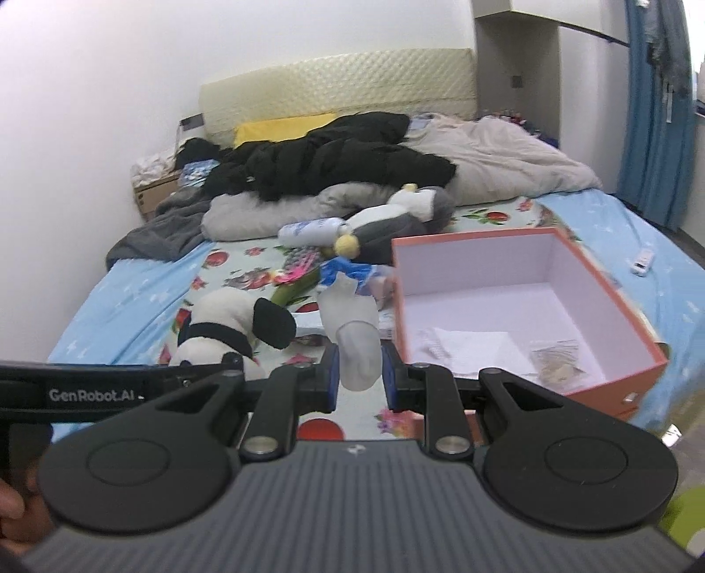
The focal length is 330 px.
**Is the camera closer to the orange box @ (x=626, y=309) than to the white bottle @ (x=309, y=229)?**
yep

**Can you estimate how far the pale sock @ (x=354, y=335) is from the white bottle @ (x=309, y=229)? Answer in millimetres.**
571 millimetres

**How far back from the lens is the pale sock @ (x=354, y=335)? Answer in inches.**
5.8 inches

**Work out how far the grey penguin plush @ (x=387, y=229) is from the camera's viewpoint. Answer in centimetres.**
63.6 centimetres

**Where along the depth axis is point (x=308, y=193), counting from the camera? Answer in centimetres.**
92.7 centimetres

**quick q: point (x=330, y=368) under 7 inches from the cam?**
yep

